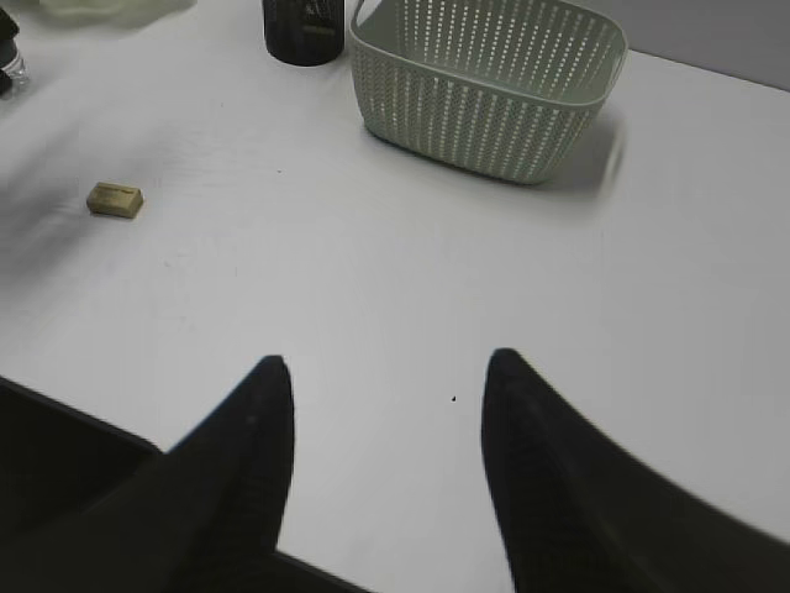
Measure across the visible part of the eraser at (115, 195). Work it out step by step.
True size ≈ 2.4 cm
Edges: (113, 216), (117, 184)
Size in the image = √((117 − 113)² + (216 − 184)²) = 32 px
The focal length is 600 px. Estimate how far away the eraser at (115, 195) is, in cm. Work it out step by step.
Distance from the camera = focal length × true size / size in the image = 600 × 2.4 / 32 = 45.0 cm
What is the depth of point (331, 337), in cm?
39.3
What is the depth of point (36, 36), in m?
0.58
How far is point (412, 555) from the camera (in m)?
0.32
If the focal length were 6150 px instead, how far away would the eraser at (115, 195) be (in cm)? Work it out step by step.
Distance from the camera = focal length × true size / size in the image = 6150 × 2.4 / 32 = 461.2 cm
